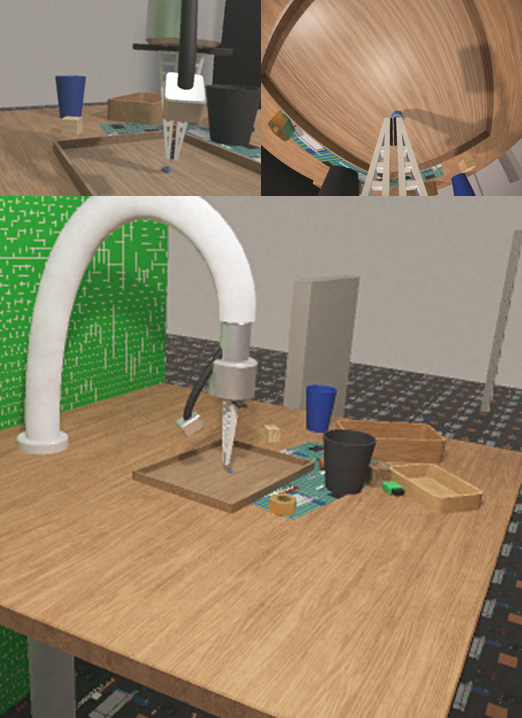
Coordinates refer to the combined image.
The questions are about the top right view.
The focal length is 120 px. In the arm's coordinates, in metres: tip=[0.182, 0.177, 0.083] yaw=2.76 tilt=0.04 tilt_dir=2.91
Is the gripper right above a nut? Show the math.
Nut: pixel (397, 113)
Going straight down, the gripper lands at: (392, 105)
Gap right in the image ≈ 0.004 m
Gap up in the image ≈ -0.006 m
Image right, in the arm's axes = (cos(yaw), sin(yaw)) = (cos(2.76), sin(2.76)) = (-0.928, 0.372)
Image up, in the arm's axes = (-sin(yaw), cos(yaw)) = (-0.372, -0.928)
Move = gap right × image right + gap up × image up = 0.004 × (-0.928, 0.372) + (-0.006) × (-0.372, -0.928) = (-0.001, 0.007) m
Target = tip + move = (0.182, 0.177) + (-0.001, 0.007) = (0.181, 0.184) m
Length of the move = √((-0.001)² + 0.007²) = 0.007 m
Lined up (within 0.02 m)? 0.007 < 0.02, so yes
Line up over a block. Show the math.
Block: pixel (467, 164)
Going straight down, the gripper lands at: (392, 105)
Gap right in the image ≈ 0.156 m
Gap up in the image ≈ -0.157 m
Image right, in the arm's axes = (cos(yaw), sin(yaw)) = (cos(2.76), sin(2.76)) = (-0.928, 0.372)
Image up, in the arm's axes = (-sin(yaw), cos(yaw)) = (-0.372, -0.928)
Move = gap right × image right + gap up × image up = 0.156 × (-0.928, 0.372) + (-0.157) × (-0.372, -0.928) = (-0.086, 0.204) m
Target = tip + move = (0.182, 0.177) + (-0.086, 0.204) = (0.096, 0.381) m
Length of the move = √((-0.086)² + 0.204²) = 0.221 m
Lined up before the move (within 0.02 m)? 0.221 ≥ 0.02, so no
